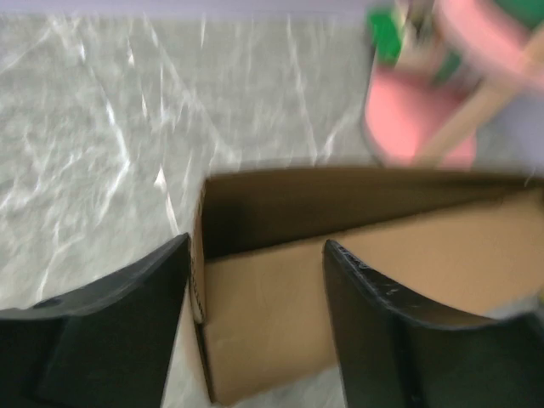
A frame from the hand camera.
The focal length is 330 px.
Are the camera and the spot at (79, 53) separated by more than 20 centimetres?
yes

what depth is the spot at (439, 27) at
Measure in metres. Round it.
0.48 metres

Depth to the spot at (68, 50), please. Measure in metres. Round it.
0.43 metres

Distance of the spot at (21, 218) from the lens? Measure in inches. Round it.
12 inches

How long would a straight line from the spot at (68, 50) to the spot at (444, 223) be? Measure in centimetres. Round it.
48 centimetres

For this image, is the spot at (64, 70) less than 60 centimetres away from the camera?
yes

